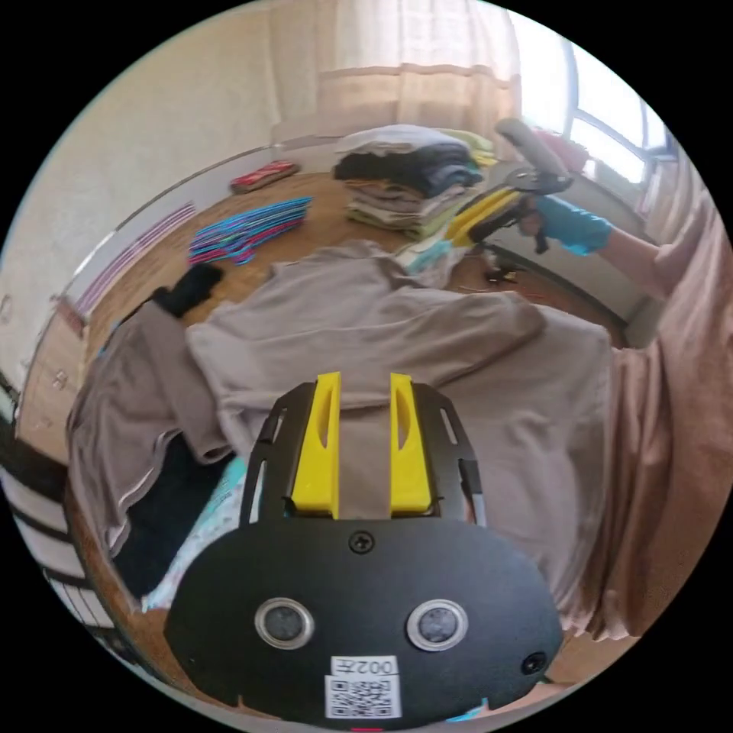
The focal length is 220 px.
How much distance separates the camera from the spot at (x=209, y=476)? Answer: ~0.239 m
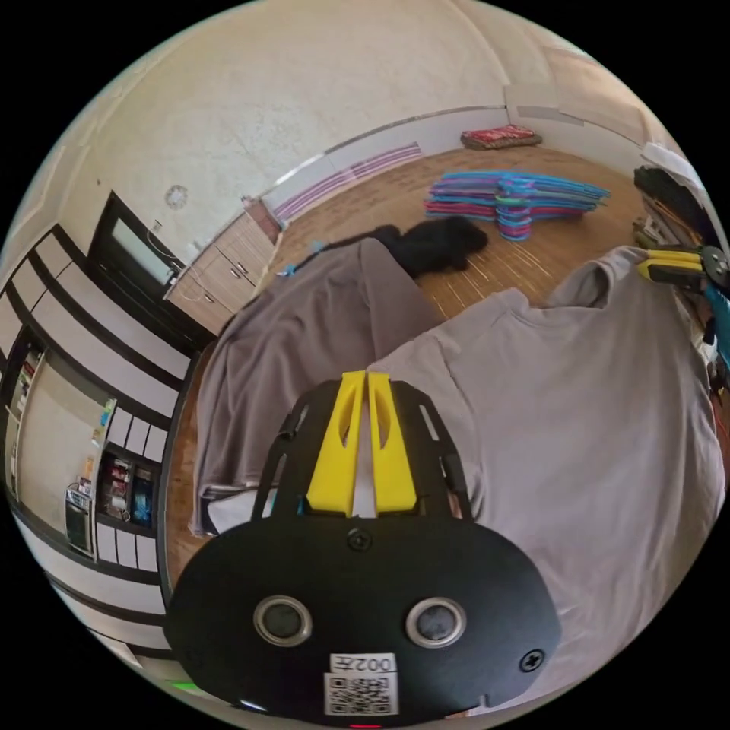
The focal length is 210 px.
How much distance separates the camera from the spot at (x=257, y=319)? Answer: ~0.525 m
